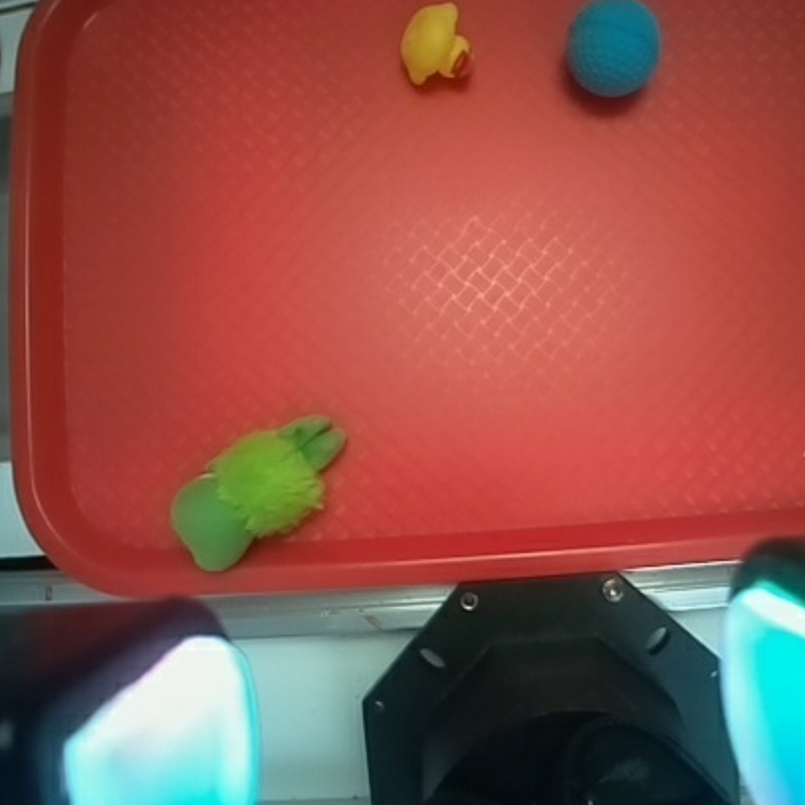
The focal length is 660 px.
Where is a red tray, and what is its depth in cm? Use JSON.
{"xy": [488, 546], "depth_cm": 26.8}
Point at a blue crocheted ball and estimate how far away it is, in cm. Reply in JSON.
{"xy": [611, 44], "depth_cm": 26.6}
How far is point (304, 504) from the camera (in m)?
0.26
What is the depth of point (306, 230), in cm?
28.7
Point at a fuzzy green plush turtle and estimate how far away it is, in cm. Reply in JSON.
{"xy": [254, 492], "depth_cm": 25.6}
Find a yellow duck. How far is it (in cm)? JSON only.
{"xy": [433, 44], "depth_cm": 27.8}
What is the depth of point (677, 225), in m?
0.29
